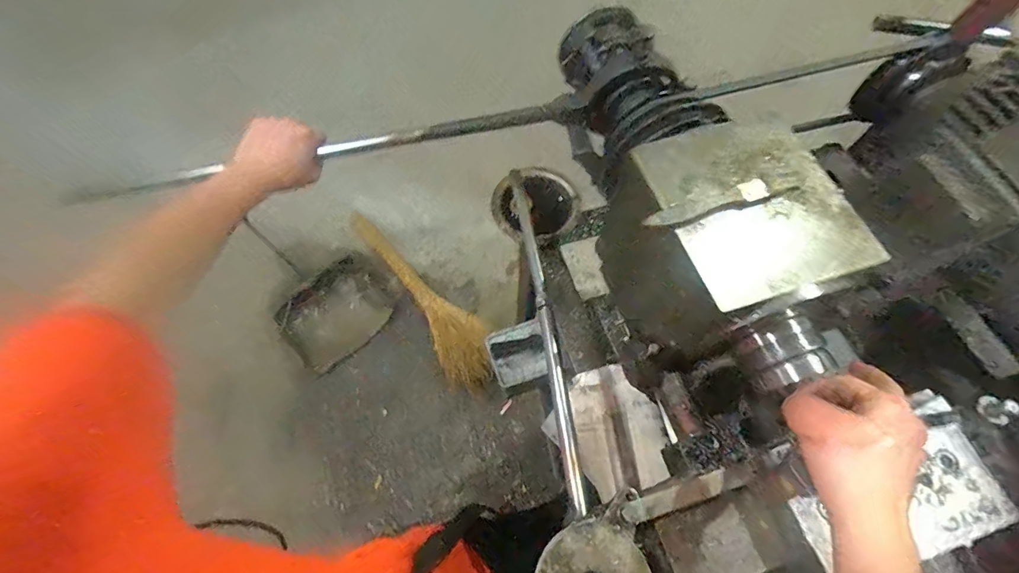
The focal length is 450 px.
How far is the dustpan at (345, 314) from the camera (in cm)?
134.9
